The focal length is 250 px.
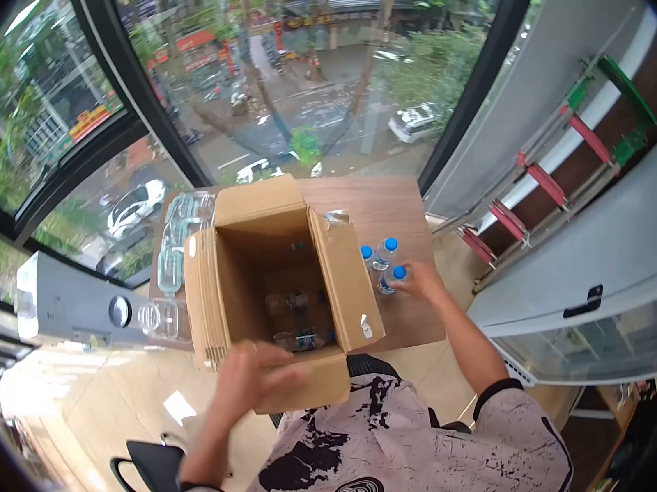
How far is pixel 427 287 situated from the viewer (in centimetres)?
47.3

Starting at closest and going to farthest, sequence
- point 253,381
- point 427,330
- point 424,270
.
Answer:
1. point 253,381
2. point 424,270
3. point 427,330

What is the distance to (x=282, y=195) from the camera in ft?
1.374

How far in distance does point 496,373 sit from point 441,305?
175mm

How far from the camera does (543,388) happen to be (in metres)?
0.880

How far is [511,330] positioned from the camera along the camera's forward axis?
1.040 m

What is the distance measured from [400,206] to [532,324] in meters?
1.121

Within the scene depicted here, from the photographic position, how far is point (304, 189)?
34.43 inches

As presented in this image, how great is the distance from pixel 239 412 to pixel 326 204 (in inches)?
26.59

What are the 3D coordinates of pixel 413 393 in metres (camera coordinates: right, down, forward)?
(0.177, 0.318, 0.450)

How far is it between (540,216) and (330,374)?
5.225 feet

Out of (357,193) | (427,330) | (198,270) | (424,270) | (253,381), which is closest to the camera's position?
(253,381)

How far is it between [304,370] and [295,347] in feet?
1.114

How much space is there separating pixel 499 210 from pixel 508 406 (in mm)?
1047

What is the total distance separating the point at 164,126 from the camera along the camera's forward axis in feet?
2.104

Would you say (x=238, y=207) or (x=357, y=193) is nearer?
(x=238, y=207)

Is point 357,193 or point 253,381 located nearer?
point 253,381

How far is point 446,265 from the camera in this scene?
59.67 inches

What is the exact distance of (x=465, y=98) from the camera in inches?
30.22

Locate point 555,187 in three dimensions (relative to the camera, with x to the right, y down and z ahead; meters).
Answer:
(0.895, -0.210, 0.670)

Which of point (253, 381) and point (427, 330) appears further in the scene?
point (427, 330)

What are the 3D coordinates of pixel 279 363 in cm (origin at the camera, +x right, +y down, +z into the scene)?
(-6.6, 15.9, 31.1)

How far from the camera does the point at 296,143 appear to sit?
6.067 metres
